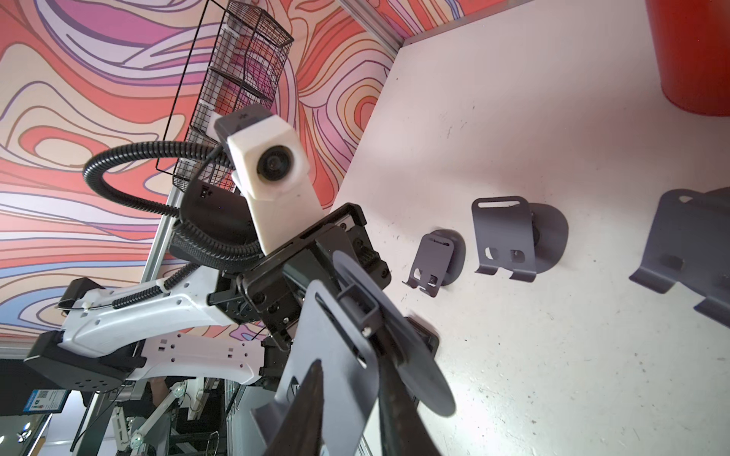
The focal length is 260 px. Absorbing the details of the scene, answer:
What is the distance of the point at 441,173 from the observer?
458 mm

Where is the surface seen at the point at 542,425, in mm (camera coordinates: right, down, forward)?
(191, 185, 256)

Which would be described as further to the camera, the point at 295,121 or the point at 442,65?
the point at 295,121

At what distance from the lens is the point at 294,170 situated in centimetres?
14.2

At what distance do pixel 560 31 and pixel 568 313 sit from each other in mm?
357

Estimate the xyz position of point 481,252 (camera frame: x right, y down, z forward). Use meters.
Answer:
(0.156, 0.028, 0.310)

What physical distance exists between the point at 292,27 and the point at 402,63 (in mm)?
289

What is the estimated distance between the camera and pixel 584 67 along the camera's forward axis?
1.048 feet

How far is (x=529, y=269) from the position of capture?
0.271 m

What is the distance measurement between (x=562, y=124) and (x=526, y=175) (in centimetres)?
6.8

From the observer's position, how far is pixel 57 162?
0.525 meters

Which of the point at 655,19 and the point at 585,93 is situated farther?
the point at 585,93

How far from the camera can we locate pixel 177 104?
0.568 meters

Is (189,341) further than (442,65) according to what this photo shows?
No

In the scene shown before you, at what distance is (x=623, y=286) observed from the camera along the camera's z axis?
23.9 centimetres

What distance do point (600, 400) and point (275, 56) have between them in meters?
0.754

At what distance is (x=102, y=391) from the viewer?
337 millimetres
